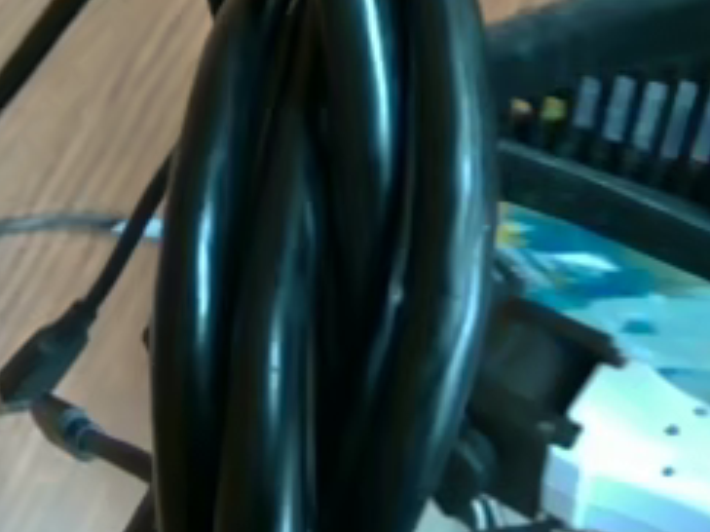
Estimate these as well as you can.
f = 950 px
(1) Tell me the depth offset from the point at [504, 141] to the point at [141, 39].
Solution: Roughly 37.5 centimeters.
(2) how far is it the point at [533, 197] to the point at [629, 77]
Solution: Roughly 2.3 centimeters.
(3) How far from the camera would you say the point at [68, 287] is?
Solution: Roughly 47.2 centimeters.
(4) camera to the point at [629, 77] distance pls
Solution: Roughly 14.5 centimeters.
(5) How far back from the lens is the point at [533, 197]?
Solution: Roughly 15.2 centimeters.
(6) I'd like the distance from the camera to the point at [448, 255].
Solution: Roughly 6.7 centimeters.
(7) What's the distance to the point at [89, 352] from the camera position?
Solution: Roughly 47.3 centimeters.
